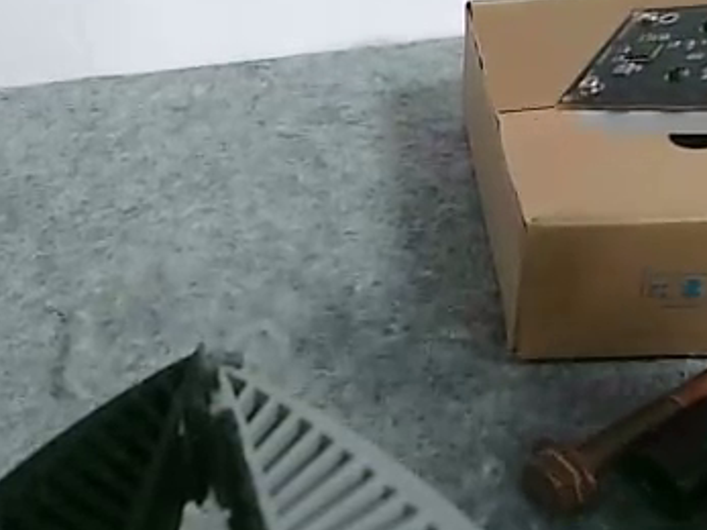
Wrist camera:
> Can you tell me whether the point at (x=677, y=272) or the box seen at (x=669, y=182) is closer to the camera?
The point at (x=677, y=272)
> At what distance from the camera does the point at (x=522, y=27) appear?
36.8 cm
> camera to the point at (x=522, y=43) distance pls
37.3 cm
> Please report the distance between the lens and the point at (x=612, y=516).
24.1 cm
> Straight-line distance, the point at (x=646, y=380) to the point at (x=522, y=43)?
15.6 cm
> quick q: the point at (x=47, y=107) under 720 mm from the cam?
Yes
